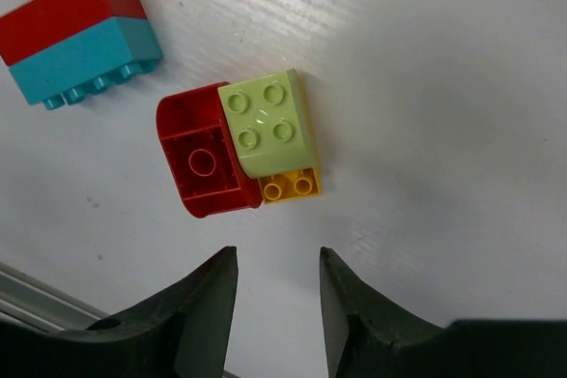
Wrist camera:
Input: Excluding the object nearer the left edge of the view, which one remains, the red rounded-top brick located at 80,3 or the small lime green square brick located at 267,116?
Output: the small lime green square brick
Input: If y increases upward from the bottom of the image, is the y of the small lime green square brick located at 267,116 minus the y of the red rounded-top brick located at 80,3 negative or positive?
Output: negative
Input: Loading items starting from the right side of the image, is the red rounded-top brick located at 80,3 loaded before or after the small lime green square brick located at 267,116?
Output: after
